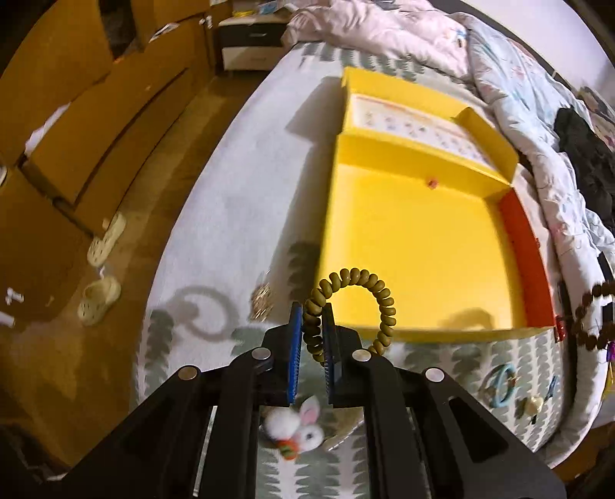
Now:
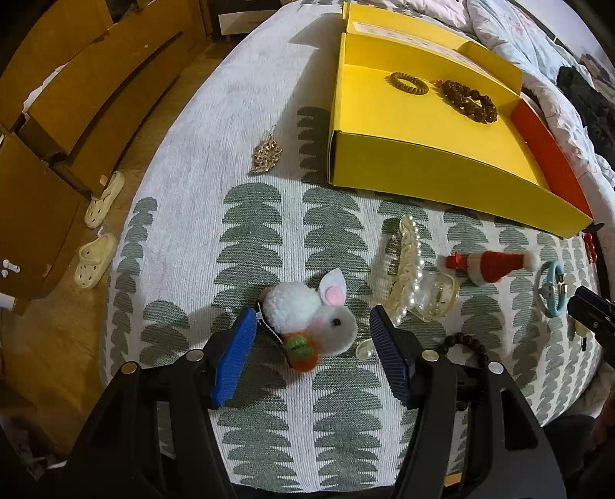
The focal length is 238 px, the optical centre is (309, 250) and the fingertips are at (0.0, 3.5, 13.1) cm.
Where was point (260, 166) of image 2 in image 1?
[258, 313]
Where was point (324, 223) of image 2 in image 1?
[306, 362]
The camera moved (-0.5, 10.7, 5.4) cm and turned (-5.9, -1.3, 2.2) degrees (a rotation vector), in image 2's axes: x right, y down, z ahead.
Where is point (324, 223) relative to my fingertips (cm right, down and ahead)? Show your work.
Same point in image 1: (306, 362)
Lens distortion: too large to triangulate
Depth by eye ≈ 17.1 cm
Right of the camera = (x - centre x) × depth / focal length = (324 - 309) × 17.1 / 238 = 1.1 cm
Down from the camera = (y - centre y) × depth / focal length = (223 - 250) × 17.1 / 238 = -1.9 cm
From the fingertips = (right, down, depth) - fingertips = (1.1, -1.9, 17.1) - (0.0, 3.5, 13.1) = (1.1, -5.4, 4.0) cm
If I closed now, would that point be between the fingertips? no
